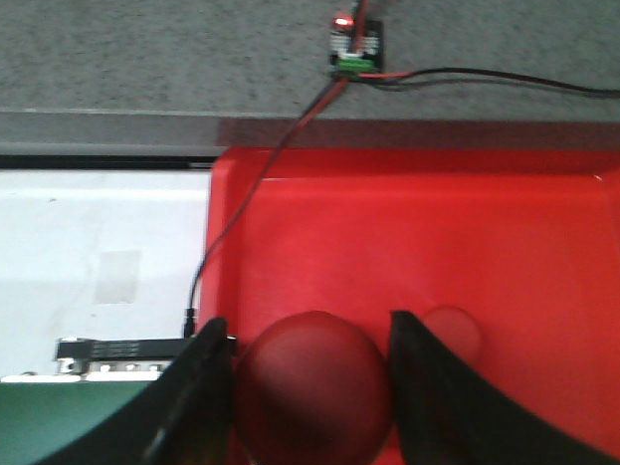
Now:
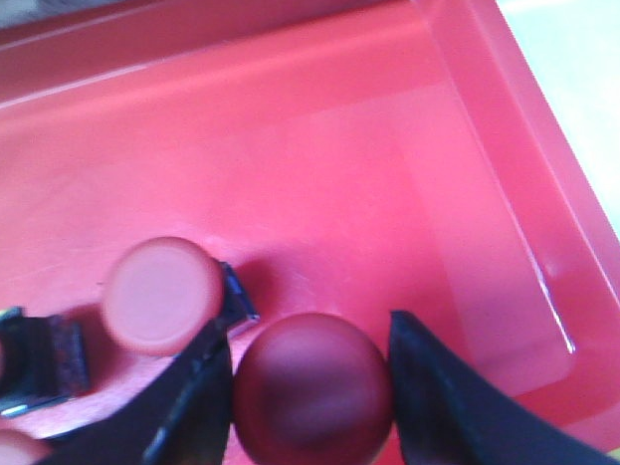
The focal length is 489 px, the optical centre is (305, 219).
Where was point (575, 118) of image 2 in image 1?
out of view
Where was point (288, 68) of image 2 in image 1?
[501, 201]
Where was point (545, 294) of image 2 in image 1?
out of view
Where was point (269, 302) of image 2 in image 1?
hidden
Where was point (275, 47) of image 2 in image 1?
[494, 185]
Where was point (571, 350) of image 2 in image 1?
out of view
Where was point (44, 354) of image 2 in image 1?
hidden
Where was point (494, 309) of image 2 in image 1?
out of view
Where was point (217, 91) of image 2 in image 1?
[450, 205]
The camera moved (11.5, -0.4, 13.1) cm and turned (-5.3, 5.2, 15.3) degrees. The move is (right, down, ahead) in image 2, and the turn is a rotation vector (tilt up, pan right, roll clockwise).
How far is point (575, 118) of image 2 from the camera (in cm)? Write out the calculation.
Match in image 1: out of view, so can't triangulate
Depth by eye: about 25.3 cm
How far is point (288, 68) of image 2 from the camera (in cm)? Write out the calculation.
Match in image 1: (501, 201)
Lens distortion: small
With the camera's turn undone = (501, 201) rotated by (5.3, -5.2, -15.3) degrees = (436, 113)
Shift in x = 436 - 288 = 148 px
Pixels from centre = 436 - 305 = 131 px
Depth = (focal length * move right - pixels from centre * move ahead) / shift = (489 * 11.5 - 131 * 13.1) / 148 = (5623.5 - 1716.1) / 148 = 3907.4 / 148 = 26.4 cm
